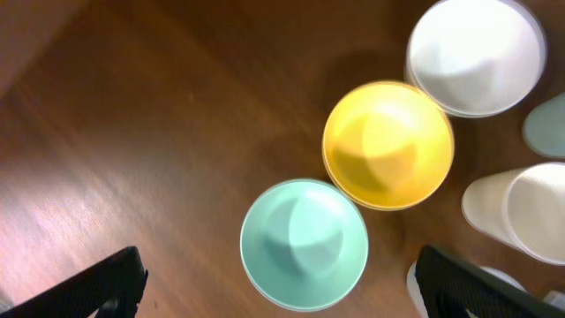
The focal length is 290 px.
point x=318, y=77 depth (from camera) (meters): 0.33
nearer to lens (point x=449, y=268 / point x=229, y=95): point x=449, y=268
viewer distance to point x=466, y=87 (meters): 0.31
point x=505, y=137 observed depth (meters): 0.31
